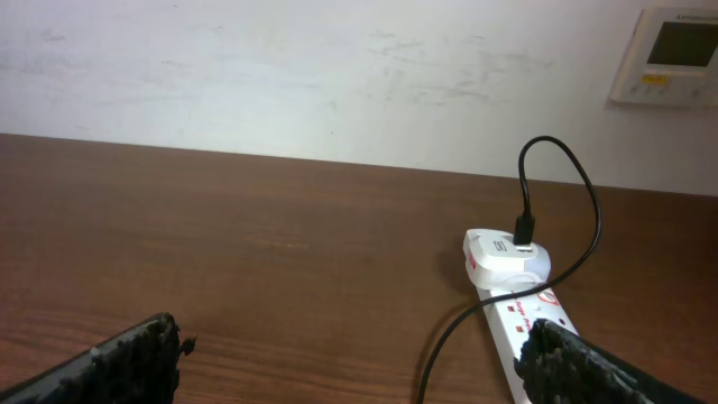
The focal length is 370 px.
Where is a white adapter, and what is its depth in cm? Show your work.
Pixel: (507, 267)
Endpoints: (466, 258), (550, 262)
Span in pixels = √((550 − 466)² + (262 − 258)²) = 84 px
Physical span ≈ 7.3 cm
Distance from the camera = focal length × physical span ÷ span in pixels = 370 × 7.3 ÷ 84 = 32.2 cm
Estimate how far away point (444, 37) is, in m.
0.527
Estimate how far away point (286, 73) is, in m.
0.570
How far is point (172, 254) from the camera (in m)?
0.391
